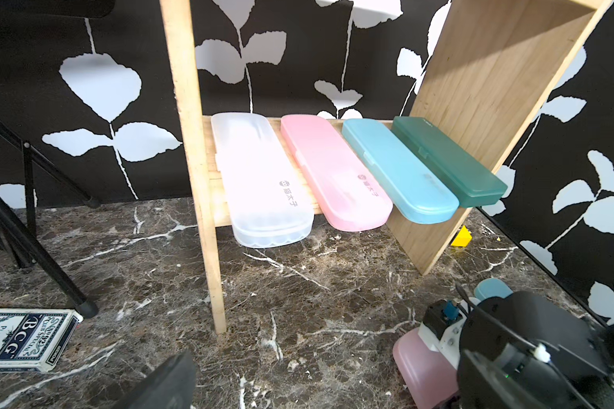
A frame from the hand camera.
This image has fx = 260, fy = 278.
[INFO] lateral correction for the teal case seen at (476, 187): 182 mm to the right.
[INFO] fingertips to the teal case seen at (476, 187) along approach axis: 245 mm.
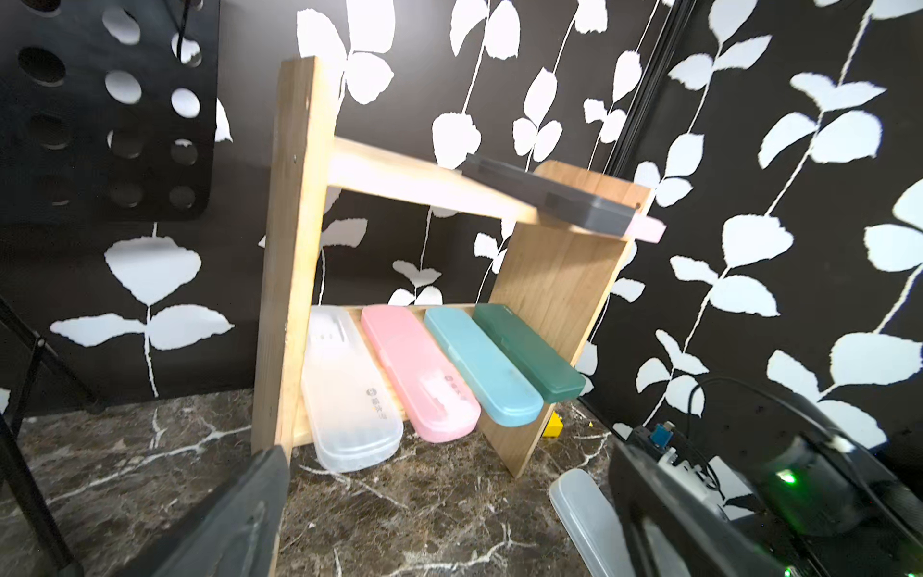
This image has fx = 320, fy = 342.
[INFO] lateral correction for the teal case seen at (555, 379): 134 mm to the right.
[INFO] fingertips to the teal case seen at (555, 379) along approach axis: 259 mm.
